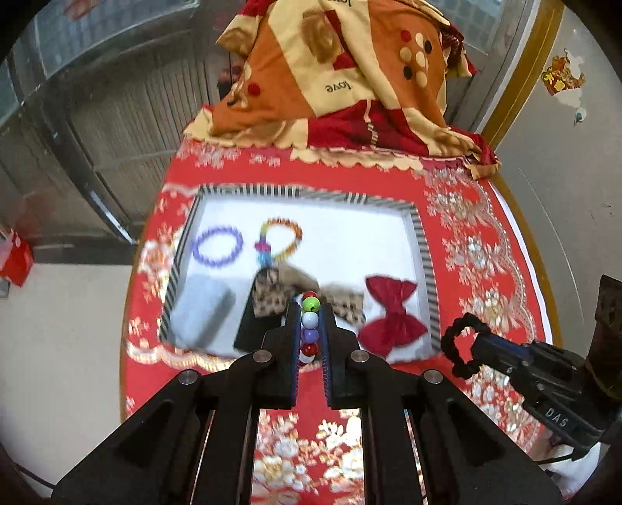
Question: The spot at (x=296, y=124) is how far from the camera? Reply in plain English.
Answer: The spot at (x=296, y=124) is at a depth of 0.42 m.

Question: Check if the spot at (x=446, y=256) is closer to camera than the spot at (x=172, y=132). Answer yes or no.
Answer: yes

Question: From the camera, how far is the spot at (x=397, y=215)? Reply in plain English.
Answer: As far as I can tell, the spot at (x=397, y=215) is 0.37 m from the camera.

Question: Tell which is farther away: the spot at (x=262, y=229) or the spot at (x=277, y=102). Reply in plain English.
Answer: Between the spot at (x=262, y=229) and the spot at (x=277, y=102), the greater distance from the camera belongs to the spot at (x=277, y=102).

Question: Report the depth value at the spot at (x=238, y=206). Reply in plain English.
Answer: Relative to the camera, the spot at (x=238, y=206) sits at a depth of 0.35 m.

Question: dist the spot at (x=446, y=256) to the spot at (x=172, y=132)? Reply in plain English.
Answer: The 3D distance between the spot at (x=446, y=256) and the spot at (x=172, y=132) comes to 0.87 m.

Question: Length of the straight line joining the spot at (x=277, y=102) and the spot at (x=262, y=229)? Reply in plain English.
Answer: The spot at (x=277, y=102) and the spot at (x=262, y=229) are 0.28 m apart.

